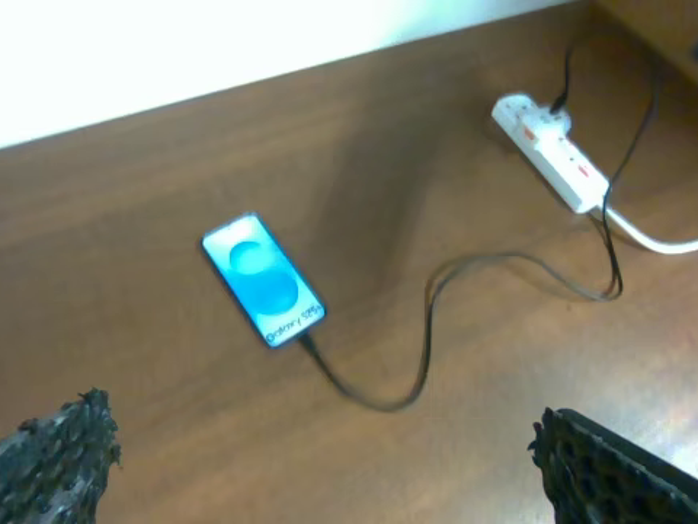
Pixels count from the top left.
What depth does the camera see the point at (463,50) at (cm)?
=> About 80.0 cm.
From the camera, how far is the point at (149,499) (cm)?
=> Looks like 41.6 cm.
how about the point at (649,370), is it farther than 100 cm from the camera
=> no
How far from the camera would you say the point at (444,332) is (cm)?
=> Approximately 54.0 cm.
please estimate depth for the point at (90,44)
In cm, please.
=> Roughly 52.7 cm.
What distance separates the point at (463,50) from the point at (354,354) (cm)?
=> approx 57.2 cm
